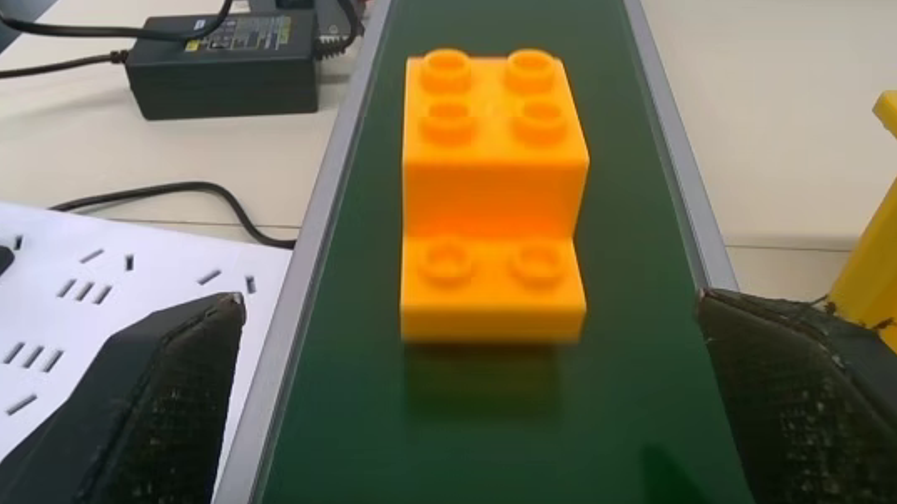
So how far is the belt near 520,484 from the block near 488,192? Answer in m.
around 0.050 meters
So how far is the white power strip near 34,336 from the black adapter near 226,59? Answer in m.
around 0.162 meters
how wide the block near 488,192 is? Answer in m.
around 0.032 meters
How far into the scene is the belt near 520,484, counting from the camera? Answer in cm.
around 10.6 centimeters
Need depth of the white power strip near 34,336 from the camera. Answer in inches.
around 7.7 inches
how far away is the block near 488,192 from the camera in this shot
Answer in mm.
around 118 millimeters
